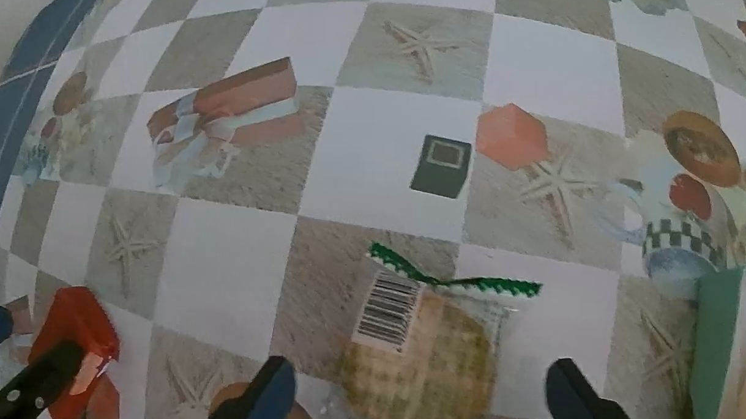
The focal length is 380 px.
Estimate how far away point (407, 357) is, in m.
0.11
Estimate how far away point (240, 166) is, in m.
0.15
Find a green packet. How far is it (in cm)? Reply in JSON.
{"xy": [409, 399], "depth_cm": 11.2}
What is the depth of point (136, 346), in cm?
14.1
